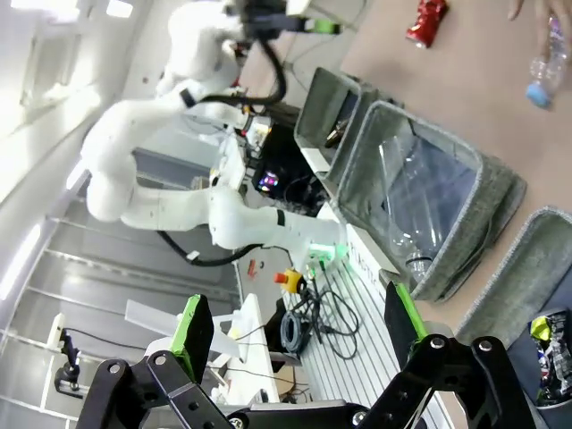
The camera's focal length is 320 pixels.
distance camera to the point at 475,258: 38.7 cm
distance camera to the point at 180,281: 388.7 cm
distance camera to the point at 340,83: 79.0 cm
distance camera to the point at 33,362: 205.8 cm
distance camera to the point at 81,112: 341.3 cm
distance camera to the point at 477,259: 38.7 cm
